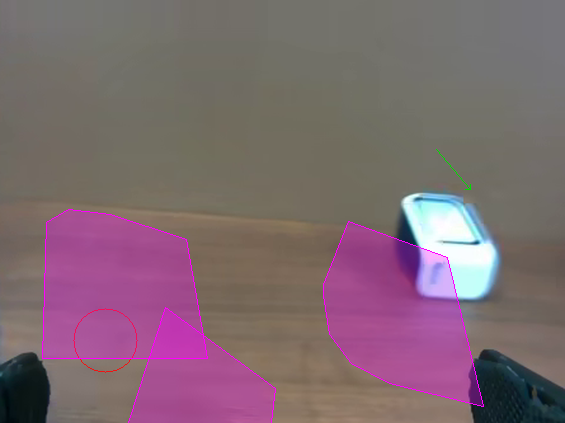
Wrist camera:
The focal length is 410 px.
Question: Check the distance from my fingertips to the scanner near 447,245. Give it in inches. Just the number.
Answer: 16.9

